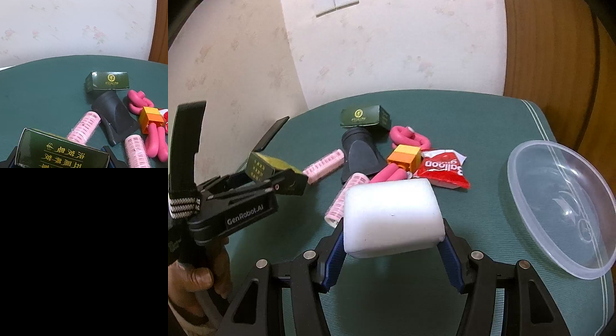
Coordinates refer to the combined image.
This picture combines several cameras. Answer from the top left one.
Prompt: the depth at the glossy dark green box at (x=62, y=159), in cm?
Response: 7.9 cm

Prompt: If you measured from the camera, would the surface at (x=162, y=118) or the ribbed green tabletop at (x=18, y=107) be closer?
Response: the surface at (x=162, y=118)

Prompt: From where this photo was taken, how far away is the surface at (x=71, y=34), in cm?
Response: 55.9 cm

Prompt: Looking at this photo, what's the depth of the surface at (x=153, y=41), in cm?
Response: 62.4 cm

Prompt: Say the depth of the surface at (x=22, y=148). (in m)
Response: 0.076 m

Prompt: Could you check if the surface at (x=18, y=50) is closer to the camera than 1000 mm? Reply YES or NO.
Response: YES

